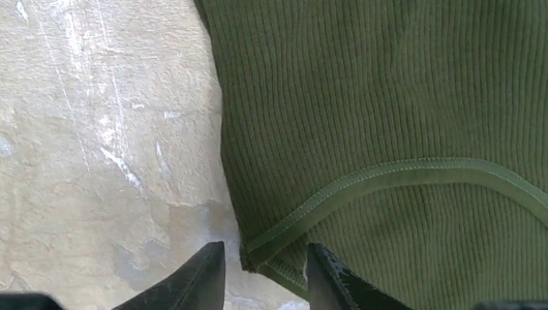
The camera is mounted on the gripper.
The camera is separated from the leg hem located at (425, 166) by 15.8cm.
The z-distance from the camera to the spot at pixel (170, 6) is 13.3cm.
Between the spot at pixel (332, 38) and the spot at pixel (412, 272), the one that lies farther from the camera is the spot at pixel (412, 272).
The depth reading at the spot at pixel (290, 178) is 15.5cm.
